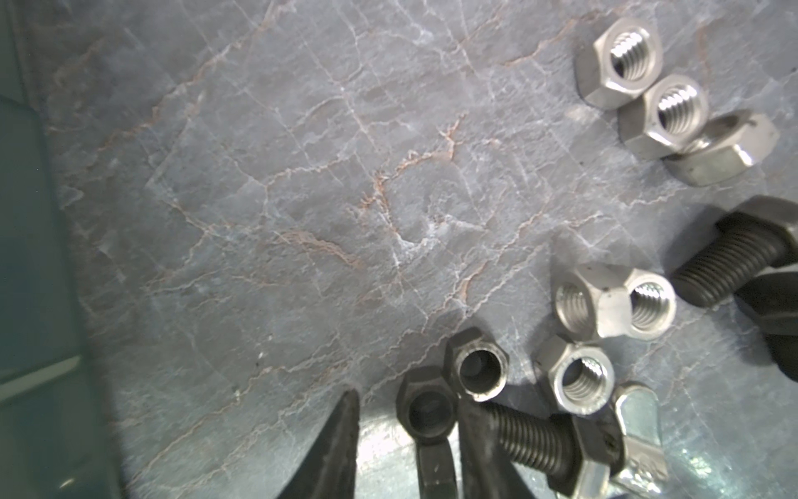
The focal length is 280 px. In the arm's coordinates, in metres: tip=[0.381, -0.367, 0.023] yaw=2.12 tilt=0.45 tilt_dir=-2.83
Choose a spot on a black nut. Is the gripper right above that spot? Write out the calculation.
Black nut: pixel (428, 412)
Spot straight below the gripper: (406, 404)
Error right in the picture ≈ 0.008 m
Error up in the picture ≈ -0.004 m
Picture right, in the arm's axes = (cos(yaw), sin(yaw)) = (cos(2.12), sin(2.12)) = (-0.522, 0.853)
Picture up, in the arm's axes = (-sin(yaw), cos(yaw)) = (-0.853, -0.522)
Move = error right * picture right + error up * picture up = 0.008 * (-0.522, 0.853) + (-0.004) * (-0.853, -0.522) = (-0.001, 0.009) m
Target = tip + move = (0.381, -0.367) + (-0.001, 0.009) = (0.380, -0.358) m
Distance to move = sqrt((-0.001)^2 + 0.009^2) = 0.009 m
Lined up (within 0.02 m)? 0.009 < 0.02, so yes
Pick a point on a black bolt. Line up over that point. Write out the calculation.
Black bolt: pixel (526, 436)
Spot straight below the gripper: (406, 404)
Error right in the picture ≈ 0.041 m
Error up in the picture ≈ -0.010 m
Picture right, in the arm's axes = (cos(yaw), sin(yaw)) = (cos(2.12), sin(2.12)) = (-0.522, 0.853)
Picture up, in the arm's axes = (-sin(yaw), cos(yaw)) = (-0.853, -0.522)
Move = error right * picture right + error up * picture up = 0.041 * (-0.522, 0.853) + (-0.010) * (-0.853, -0.522) = (-0.013, 0.040) m
Target = tip + move = (0.381, -0.367) + (-0.013, 0.040) = (0.368, -0.327) m
Distance to move = sqrt((-0.013)^2 + 0.040^2) = 0.042 m
Lined up before the move (within 0.02 m)? 0.042 >= 0.02, so no
